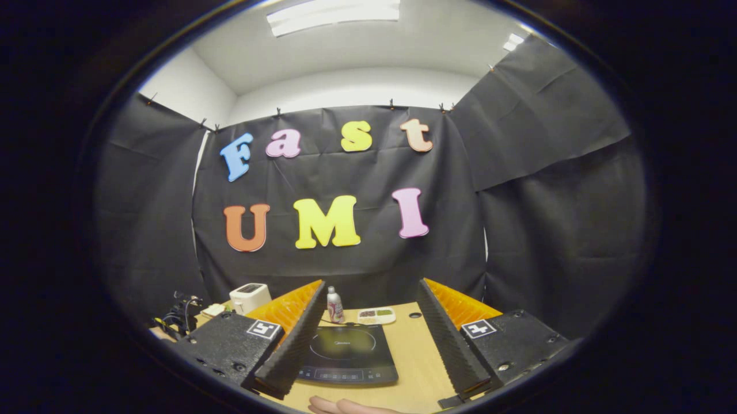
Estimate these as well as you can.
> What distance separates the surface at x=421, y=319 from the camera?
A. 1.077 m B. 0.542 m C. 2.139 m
B
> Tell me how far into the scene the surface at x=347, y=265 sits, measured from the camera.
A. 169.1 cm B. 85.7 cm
B
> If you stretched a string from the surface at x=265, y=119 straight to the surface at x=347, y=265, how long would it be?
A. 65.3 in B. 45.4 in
B
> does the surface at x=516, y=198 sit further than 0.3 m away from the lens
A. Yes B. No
A
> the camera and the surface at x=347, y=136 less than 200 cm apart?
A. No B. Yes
B
